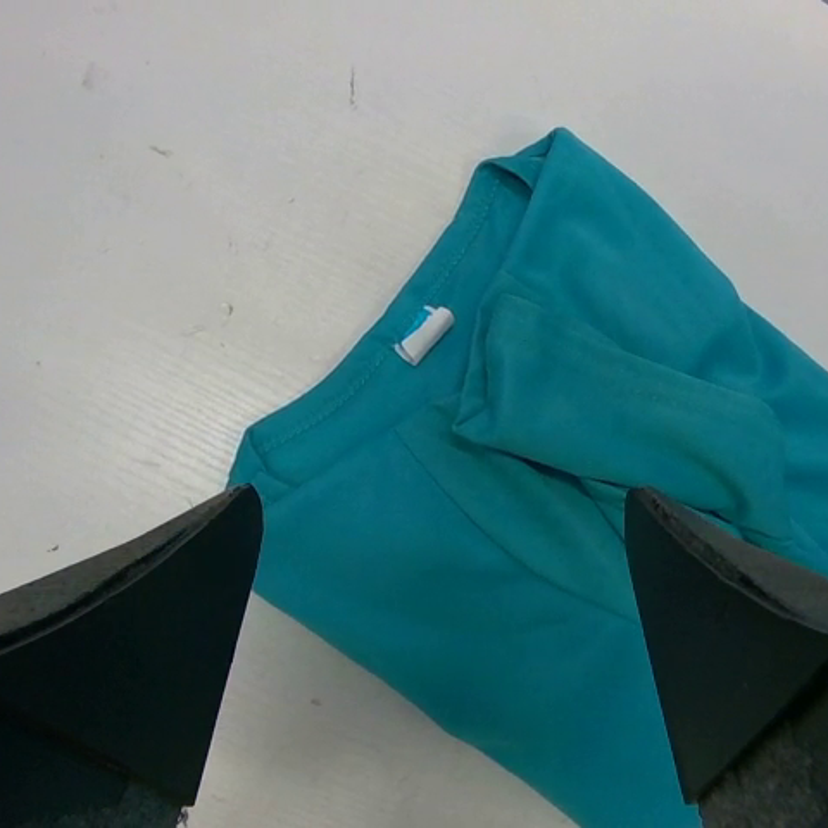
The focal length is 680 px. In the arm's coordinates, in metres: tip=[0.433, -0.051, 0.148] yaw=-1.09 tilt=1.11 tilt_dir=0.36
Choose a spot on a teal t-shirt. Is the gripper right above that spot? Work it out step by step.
Teal t-shirt: at (442, 492)
Spot straight below the gripper: (384, 528)
Error right in the picture ≈ 0.022 m
Error up in the picture ≈ 0.014 m
Picture right, in the arm's axes = (cos(yaw), sin(yaw)) = (cos(-1.09), sin(-1.09)) = (0.462, -0.887)
Picture up, in the arm's axes = (-sin(yaw), cos(yaw)) = (0.887, 0.462)
Move = error right * picture right + error up * picture up = 0.022 * (0.462, -0.887) + 0.014 * (0.887, 0.462) = (0.023, -0.013) m
Goal = tip + move = (0.433, -0.051) + (0.023, -0.013) = (0.456, -0.064) m
Length of the move = sqrt(0.023^2 + (-0.013)^2) = 0.026 m
Lined up (within 0.02 m)? 0.026 >= 0.02, so no
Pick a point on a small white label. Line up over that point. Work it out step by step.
Small white label: at (433, 323)
Spot straight below the gripper: (384, 528)
Error right in the picture ≈ 0.017 m
Error up in the picture ≈ 0.084 m
Picture right, in the arm's axes = (cos(yaw), sin(yaw)) = (cos(-1.09), sin(-1.09)) = (0.462, -0.887)
Picture up, in the arm's axes = (-sin(yaw), cos(yaw)) = (0.887, 0.462)
Move = error right * picture right + error up * picture up = 0.017 * (0.462, -0.887) + 0.084 * (0.887, 0.462) = (0.082, 0.024) m
Goal = tip + move = (0.433, -0.051) + (0.082, 0.024) = (0.515, -0.027) m
Length of the move = sqrt(0.082^2 + 0.024^2) = 0.085 m
Lined up before moving (within 0.02 m)? 0.085 >= 0.02, so no
